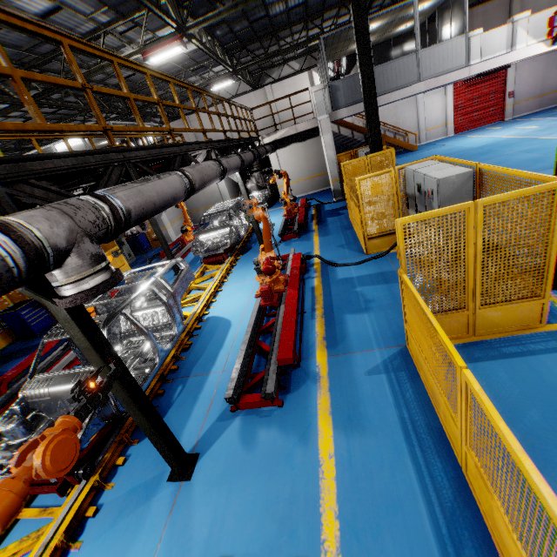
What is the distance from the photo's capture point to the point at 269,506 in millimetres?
3236

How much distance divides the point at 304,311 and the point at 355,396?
2680mm

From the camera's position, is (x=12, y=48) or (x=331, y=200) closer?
(x=12, y=48)

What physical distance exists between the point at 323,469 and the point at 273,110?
87.2ft

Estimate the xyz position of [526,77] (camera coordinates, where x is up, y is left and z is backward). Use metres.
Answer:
(15.49, -19.10, -21.41)

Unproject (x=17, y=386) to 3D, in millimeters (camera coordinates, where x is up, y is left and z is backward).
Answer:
(-2564, 6168, -6590)

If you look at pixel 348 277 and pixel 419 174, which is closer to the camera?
pixel 419 174

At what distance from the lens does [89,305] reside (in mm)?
5719

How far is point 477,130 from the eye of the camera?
73.8 ft

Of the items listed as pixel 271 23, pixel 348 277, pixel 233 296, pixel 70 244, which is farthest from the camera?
pixel 271 23

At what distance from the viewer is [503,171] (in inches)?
176

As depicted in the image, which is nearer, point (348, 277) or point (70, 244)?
point (70, 244)

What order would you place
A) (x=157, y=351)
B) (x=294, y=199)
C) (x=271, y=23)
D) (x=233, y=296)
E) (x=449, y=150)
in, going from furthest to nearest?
(x=449, y=150), (x=271, y=23), (x=294, y=199), (x=233, y=296), (x=157, y=351)

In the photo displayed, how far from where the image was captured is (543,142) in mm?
13633

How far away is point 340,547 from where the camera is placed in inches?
108

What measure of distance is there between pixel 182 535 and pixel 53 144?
20.2m

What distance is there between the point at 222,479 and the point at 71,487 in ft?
7.52

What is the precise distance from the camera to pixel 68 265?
2.36 meters

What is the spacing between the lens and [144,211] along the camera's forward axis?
3342 mm

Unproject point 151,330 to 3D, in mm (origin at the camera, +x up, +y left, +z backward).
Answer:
(-1246, 3048, -6703)

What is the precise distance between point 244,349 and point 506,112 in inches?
1161

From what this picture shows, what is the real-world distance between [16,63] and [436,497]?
17.6 m

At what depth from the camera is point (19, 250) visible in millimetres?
1918
